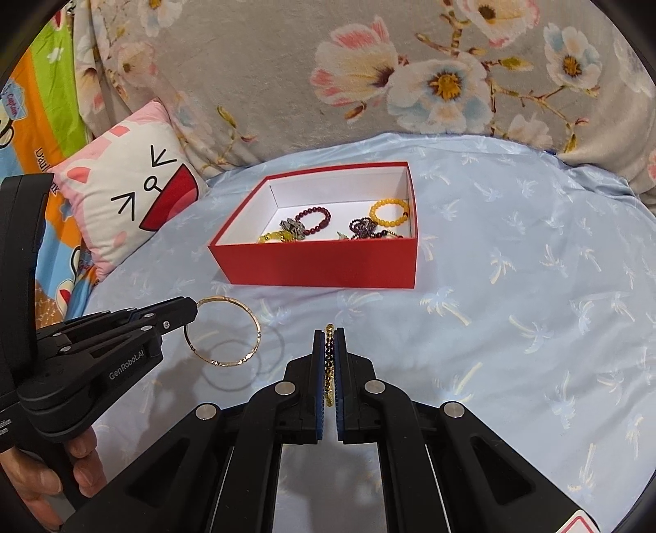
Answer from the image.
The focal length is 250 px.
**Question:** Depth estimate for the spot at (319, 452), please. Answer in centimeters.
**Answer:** 15.8 cm

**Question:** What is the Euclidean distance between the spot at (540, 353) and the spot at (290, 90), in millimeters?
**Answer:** 584 mm

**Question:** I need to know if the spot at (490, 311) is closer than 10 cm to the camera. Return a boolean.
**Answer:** False

